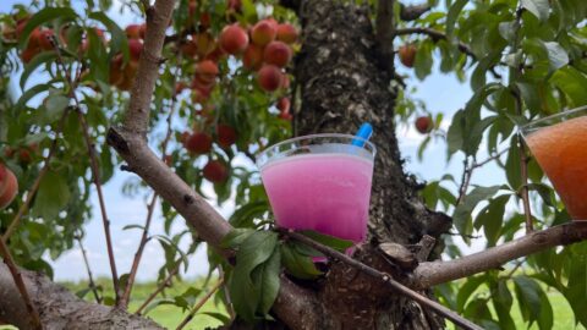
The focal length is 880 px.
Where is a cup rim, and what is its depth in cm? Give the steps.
Location: (317, 136)
Edge pixels: (256, 157), (372, 142)
Size in the image = √((372 - 256)² + (157 - 142)²) = 117 px
Physical size ≈ 10.0 cm
Distance from the camera = focal length · physical size / size in the image = 880 · 10.0 / 117 = 75.2 cm
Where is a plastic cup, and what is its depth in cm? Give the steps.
Location: (321, 183)
Edge pixels: (258, 157), (368, 205)
Size in the image = √((368 - 258)² + (205 - 157)²) = 120 px
Physical size ≈ 9.7 cm
Distance from the camera = focal length · physical size / size in the image = 880 · 9.7 / 120 = 71.1 cm
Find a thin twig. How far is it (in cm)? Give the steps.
Location: (93, 170)
Edge pixels: (54, 38), (118, 300)
Size in the image = √((118 - 54)² + (300 - 38)²) = 270 px
Physical size ≈ 25.4 cm
Distance from the camera = focal length · physical size / size in the image = 880 · 25.4 / 270 = 82.8 cm
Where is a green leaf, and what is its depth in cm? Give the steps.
Location: (245, 269)
Edge pixels: (240, 315), (261, 231)
Size in the image = √((261 - 240)² + (315 - 231)²) = 87 px
Physical size ≈ 6.4 cm
Distance from the camera = focal length · physical size / size in the image = 880 · 6.4 / 87 = 64.7 cm
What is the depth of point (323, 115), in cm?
105.8
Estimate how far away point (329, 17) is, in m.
1.229
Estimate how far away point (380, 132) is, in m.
1.058
